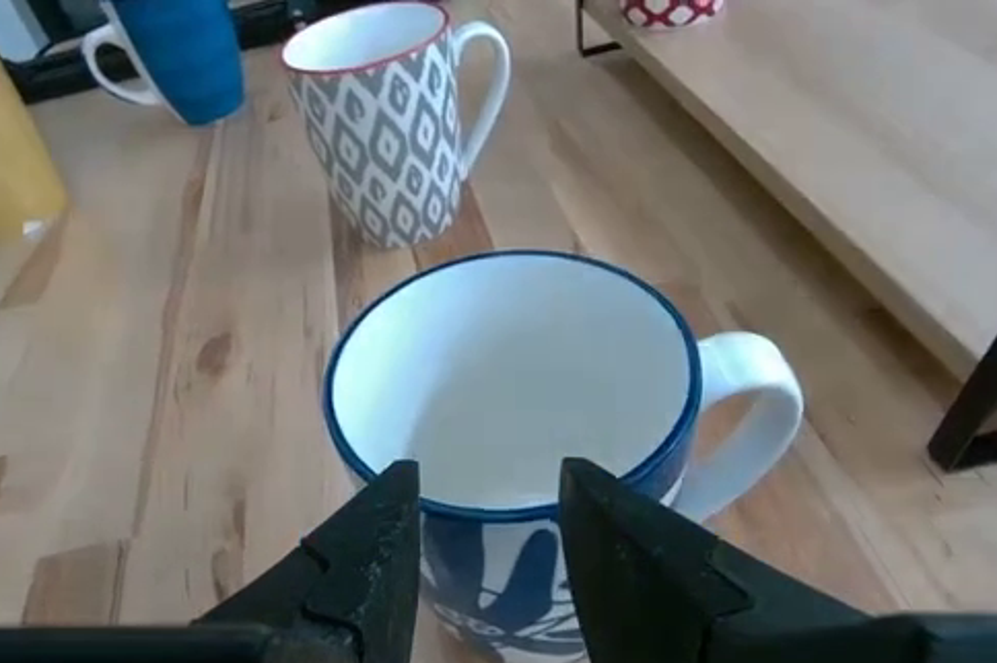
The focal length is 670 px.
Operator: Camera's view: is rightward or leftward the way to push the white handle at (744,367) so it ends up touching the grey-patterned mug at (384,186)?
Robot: leftward
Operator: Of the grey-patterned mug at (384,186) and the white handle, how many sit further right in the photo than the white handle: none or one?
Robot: none
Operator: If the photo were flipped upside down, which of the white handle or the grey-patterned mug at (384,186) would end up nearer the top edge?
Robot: the white handle
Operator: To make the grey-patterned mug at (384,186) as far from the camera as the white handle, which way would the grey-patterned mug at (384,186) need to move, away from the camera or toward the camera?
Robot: toward the camera
